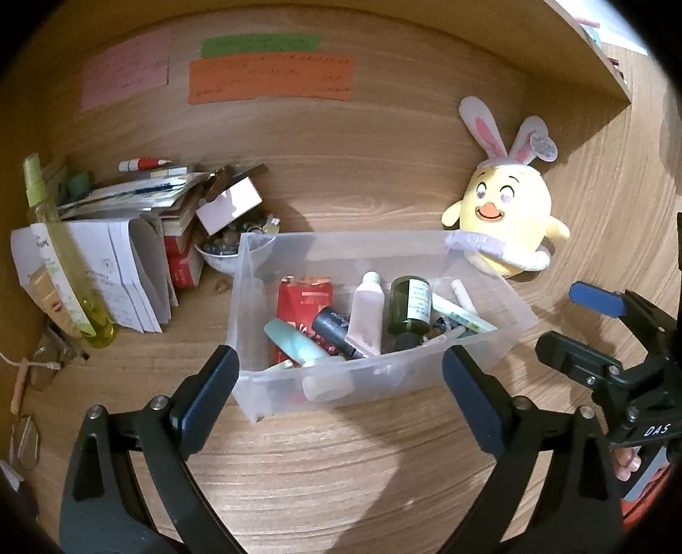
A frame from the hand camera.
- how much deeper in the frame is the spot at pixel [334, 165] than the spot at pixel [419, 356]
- by 17.8 centimeters
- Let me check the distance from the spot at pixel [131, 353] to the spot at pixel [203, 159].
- About 24.8 centimeters, straight-line.
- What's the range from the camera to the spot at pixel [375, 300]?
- 24.9 centimeters from the camera.
